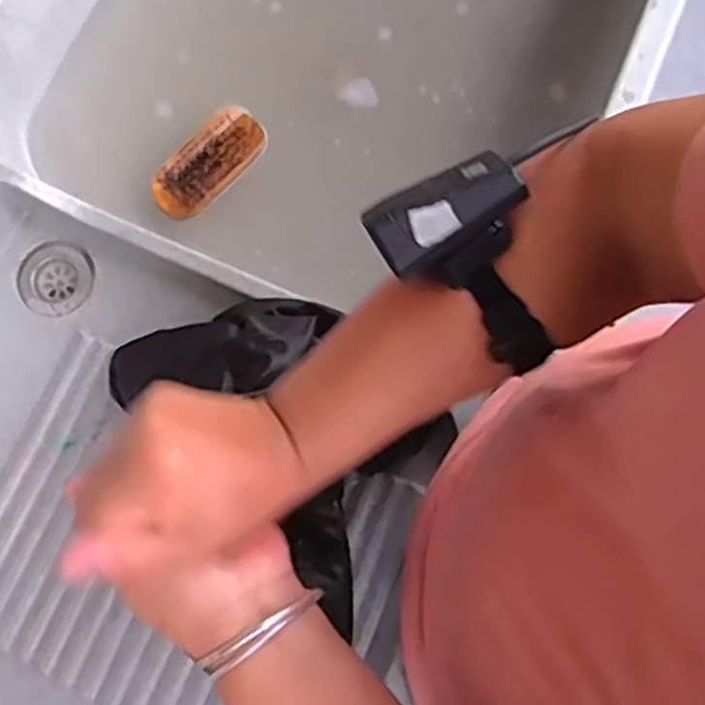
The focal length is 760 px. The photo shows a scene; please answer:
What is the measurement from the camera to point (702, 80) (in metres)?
1.337

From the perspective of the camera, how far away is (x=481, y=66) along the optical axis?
722mm

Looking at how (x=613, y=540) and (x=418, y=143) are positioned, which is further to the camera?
(x=418, y=143)

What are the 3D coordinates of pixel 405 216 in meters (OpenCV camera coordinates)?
(0.023, -0.061, 0.329)

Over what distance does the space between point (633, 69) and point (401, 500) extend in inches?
15.47

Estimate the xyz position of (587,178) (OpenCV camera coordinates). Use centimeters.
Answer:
(10.3, -7.8, 33.1)

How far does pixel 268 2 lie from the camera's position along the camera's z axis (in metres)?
0.723

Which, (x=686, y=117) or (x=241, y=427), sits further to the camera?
(x=241, y=427)

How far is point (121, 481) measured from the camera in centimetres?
33.6

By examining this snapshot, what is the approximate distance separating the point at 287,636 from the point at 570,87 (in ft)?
1.902

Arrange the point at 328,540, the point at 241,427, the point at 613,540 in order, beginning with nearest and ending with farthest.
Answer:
the point at 613,540 → the point at 241,427 → the point at 328,540

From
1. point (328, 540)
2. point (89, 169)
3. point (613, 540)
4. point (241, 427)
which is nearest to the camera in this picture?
point (613, 540)

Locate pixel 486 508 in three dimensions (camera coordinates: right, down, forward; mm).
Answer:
(68, 77, 407)

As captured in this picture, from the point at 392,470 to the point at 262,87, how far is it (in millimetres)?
386

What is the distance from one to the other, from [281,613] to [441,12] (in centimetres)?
58.5

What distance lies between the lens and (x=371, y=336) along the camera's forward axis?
0.360 metres

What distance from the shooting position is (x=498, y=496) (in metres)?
0.397

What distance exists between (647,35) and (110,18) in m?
0.500

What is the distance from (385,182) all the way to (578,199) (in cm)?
39.8

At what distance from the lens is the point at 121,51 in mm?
712

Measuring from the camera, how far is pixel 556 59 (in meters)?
0.719

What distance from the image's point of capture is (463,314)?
35.3 cm

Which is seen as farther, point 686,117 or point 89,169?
point 89,169
